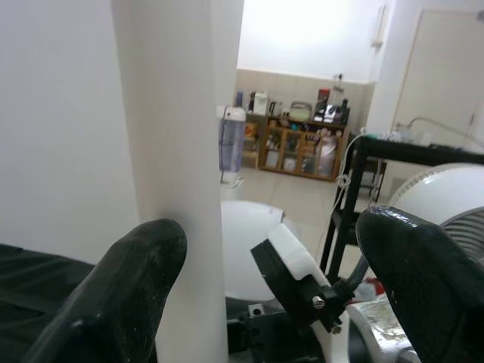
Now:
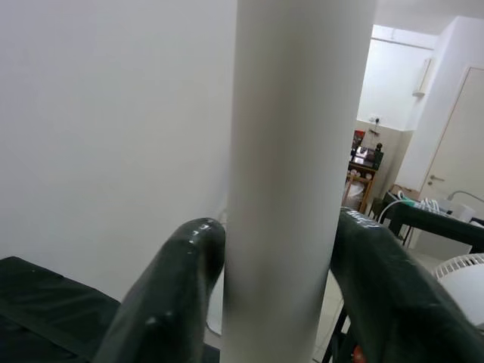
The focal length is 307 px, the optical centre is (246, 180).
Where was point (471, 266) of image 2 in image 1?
[429, 178]
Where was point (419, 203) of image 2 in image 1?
[381, 135]
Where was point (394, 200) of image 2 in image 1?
[356, 135]
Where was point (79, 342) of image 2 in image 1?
[45, 301]
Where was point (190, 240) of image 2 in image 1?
on the gripper
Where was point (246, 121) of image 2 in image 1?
moved
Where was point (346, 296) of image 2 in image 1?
on the gripper
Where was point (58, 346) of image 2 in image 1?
[22, 308]
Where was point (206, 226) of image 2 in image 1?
on the gripper
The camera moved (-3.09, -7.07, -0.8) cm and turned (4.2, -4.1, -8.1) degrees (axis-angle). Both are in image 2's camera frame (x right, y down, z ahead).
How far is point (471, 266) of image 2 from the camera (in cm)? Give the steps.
Same point in image 1: (429, 178)
Lens distortion: small
Corrected for the turn = (429, 178) rotated by (-4.2, 4.1, 8.1) degrees = (458, 230)
Disparity in y = 230 - 266 = -36 px
Pixels from centre = 230 - 180 = 50 px
Depth = (focal length × move down - pixels from centre × move ahead) / disparity = (307 × (-7.07) - 50 × (-0.8)) / (-36) = (-2170.49 - (-40)) / (-36) = -2130.49 / (-36) = 59.2 cm
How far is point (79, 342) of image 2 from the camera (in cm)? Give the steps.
Same point in image 1: (45, 301)
Lens distortion: small
Corrected for the turn = (45, 301) rotated by (-4.2, 4.1, 8.1) degrees = (54, 294)
Disparity in y = 294 - 342 = -48 px
Pixels from centre = 294 - 180 = 114 px
Depth = (focal length × move down - pixels from centre × move ahead) / disparity = (307 × (-7.07) - 114 × (-0.8)) / (-48) = (-2170.49 - (-91.2)) / (-48) = -2079.29 / (-48) = 43.3 cm
